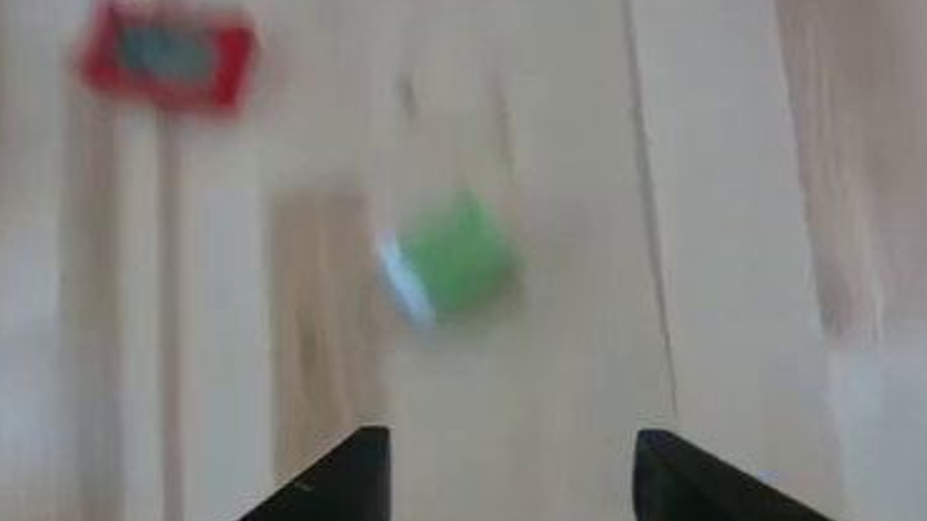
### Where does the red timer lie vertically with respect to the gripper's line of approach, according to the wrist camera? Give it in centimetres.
4.3 up

